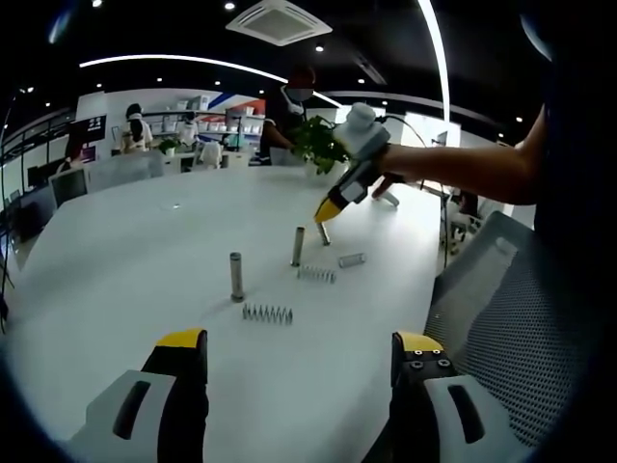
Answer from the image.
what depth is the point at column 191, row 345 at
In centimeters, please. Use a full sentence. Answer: From where the picture was taken, the point at column 191, row 345 is about 7.9 centimeters away.
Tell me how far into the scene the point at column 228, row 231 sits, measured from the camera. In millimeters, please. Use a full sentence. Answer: Along the camera's viewing axis, the point at column 228, row 231 is 370 millimeters out.
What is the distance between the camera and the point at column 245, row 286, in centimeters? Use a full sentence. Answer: From where the picture was taken, the point at column 245, row 286 is about 23.8 centimeters away.
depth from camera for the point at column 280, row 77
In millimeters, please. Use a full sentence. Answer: The point at column 280, row 77 has a depth from the camera of 3542 millimeters.
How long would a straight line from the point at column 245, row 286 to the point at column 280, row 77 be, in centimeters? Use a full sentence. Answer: The Euclidean distance from the point at column 245, row 286 to the point at column 280, row 77 measures 498.8 centimeters.
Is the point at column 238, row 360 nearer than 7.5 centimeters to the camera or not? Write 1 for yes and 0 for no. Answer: 0
